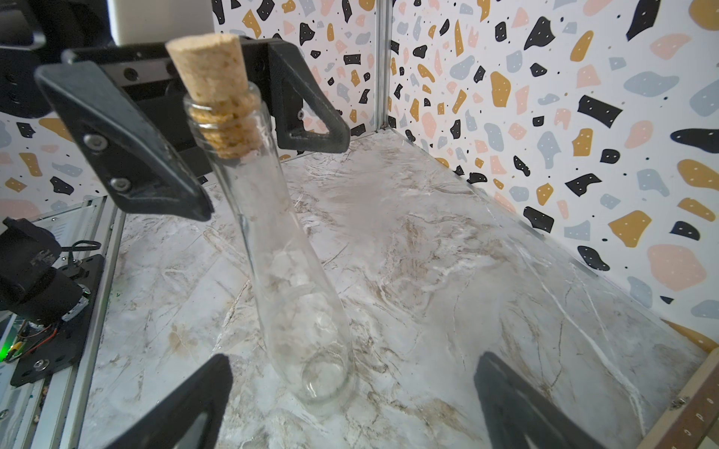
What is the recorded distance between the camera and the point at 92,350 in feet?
1.167

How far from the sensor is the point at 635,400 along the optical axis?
28.8 cm

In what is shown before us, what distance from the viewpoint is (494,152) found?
0.529 m

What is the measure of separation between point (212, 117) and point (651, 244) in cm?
54.7

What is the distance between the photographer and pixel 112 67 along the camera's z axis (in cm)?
12.2

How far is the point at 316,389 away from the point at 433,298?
0.664 feet

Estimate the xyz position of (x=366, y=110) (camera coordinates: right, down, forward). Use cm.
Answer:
(4.0, -33.4, 80.0)

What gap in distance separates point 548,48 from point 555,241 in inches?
12.08

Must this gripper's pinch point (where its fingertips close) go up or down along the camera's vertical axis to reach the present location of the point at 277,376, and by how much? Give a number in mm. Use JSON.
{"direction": "down", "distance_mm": 133}

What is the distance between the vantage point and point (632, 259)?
0.381 meters

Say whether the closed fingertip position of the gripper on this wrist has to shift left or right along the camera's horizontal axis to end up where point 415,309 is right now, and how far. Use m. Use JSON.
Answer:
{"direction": "right", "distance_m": 0.090}

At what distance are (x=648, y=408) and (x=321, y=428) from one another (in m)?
0.370

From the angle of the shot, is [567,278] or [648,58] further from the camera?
[567,278]

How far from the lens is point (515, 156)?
19.36 inches

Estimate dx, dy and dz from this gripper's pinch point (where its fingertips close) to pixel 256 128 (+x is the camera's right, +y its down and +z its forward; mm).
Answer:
(-38, -84, 1)

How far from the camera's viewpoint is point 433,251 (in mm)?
447

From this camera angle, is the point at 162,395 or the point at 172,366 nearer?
the point at 162,395

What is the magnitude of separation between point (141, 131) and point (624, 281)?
23.81 inches

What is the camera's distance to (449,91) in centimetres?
57.4

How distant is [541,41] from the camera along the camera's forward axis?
1.296ft

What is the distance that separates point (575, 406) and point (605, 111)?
365mm

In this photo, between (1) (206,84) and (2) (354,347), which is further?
(2) (354,347)

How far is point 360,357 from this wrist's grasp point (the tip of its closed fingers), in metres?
0.264

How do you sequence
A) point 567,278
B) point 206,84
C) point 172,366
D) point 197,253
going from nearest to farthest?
point 206,84 < point 172,366 < point 567,278 < point 197,253

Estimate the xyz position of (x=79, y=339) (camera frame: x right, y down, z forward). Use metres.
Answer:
(-0.390, 0.155, 0.356)

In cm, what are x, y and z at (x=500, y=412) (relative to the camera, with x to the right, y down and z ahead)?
(4.8, 5.8, 8.1)

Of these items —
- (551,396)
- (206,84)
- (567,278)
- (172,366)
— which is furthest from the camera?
(567,278)
